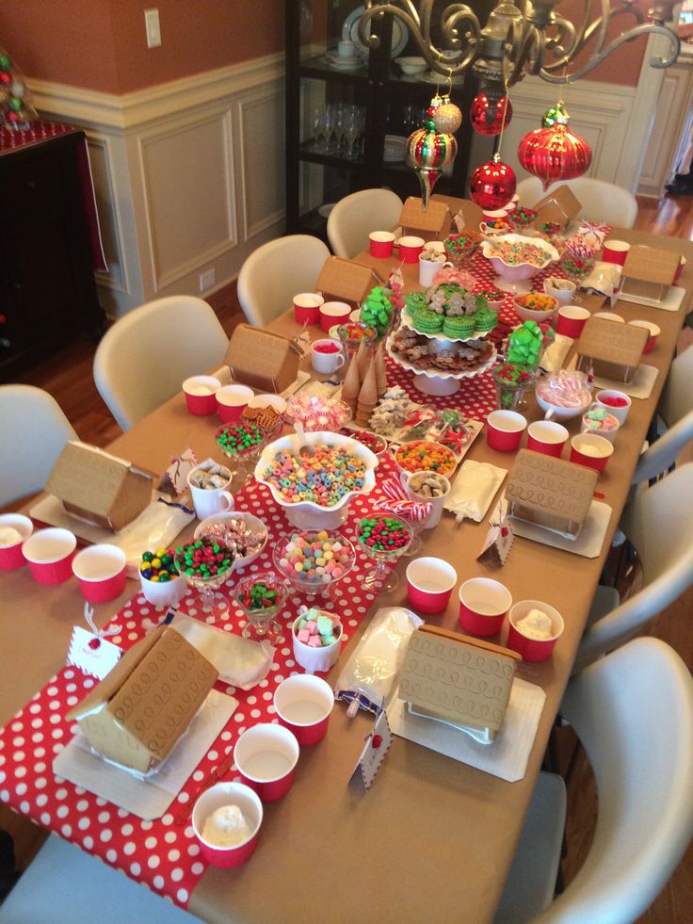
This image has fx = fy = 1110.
[request] Please tell me the depth of the paper gift tag at x=374, y=750 as seen from the camera. Reply in plain English.
[reply] 153 centimeters or so.
[request] Tell me: the red paper cup at x=222, y=802 or the white serving bowl at x=309, y=507, which is nearer the camera? Reply in plain English.
[reply] The red paper cup, it seems.
[request] So which is further, the spot at pixel x=202, y=601 or the spot at pixel x=134, y=781? Reply in plain English.
[reply] The spot at pixel x=202, y=601 lies farther out.
